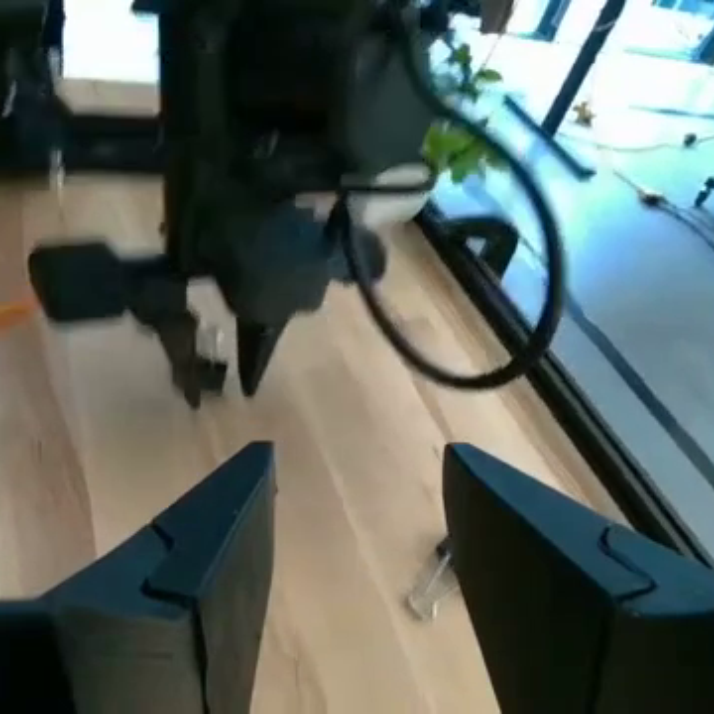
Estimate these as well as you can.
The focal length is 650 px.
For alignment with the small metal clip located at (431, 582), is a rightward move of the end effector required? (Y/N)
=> Y.
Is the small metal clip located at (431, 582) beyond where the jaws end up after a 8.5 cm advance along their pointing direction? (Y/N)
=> Y.
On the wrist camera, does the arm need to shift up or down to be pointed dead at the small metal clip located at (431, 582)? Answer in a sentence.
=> Go down to aim at the small metal clip located at (431, 582).
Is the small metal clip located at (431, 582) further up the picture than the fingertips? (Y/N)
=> N.
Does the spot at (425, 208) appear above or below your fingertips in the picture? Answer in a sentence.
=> In the picture, the spot at (425, 208) is above the fingertips.
